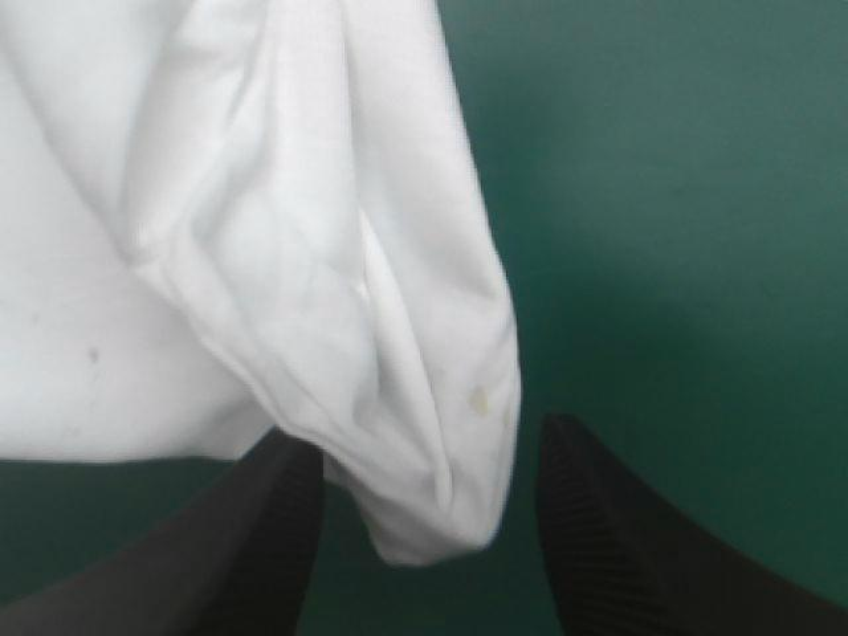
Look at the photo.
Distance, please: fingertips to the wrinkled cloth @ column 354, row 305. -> 1.3 in
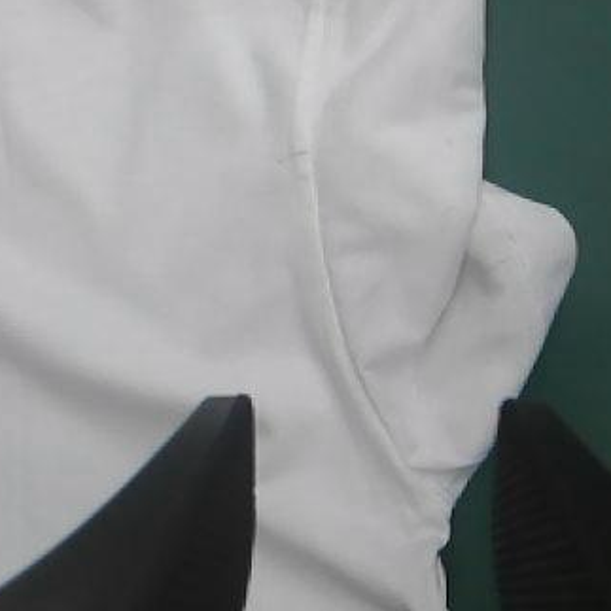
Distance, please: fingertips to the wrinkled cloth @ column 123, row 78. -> 9.5 in
